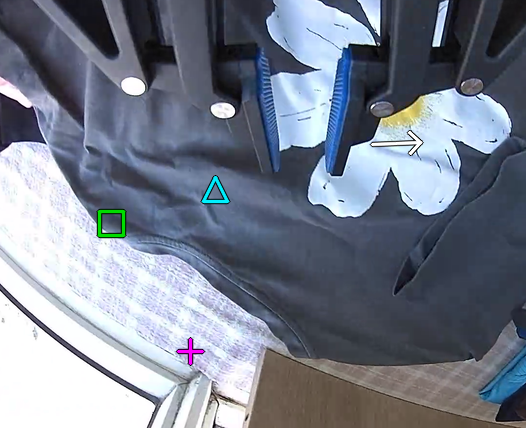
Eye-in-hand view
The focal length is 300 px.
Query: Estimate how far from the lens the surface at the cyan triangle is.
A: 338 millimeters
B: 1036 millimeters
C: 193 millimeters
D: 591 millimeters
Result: C
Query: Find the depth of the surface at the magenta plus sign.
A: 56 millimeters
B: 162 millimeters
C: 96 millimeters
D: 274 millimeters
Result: D
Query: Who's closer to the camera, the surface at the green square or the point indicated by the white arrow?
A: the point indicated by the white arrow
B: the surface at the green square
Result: A
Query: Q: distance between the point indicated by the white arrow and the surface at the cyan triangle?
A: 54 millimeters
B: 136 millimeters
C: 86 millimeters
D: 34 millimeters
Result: B
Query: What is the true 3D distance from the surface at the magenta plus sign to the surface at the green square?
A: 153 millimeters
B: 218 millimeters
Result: A
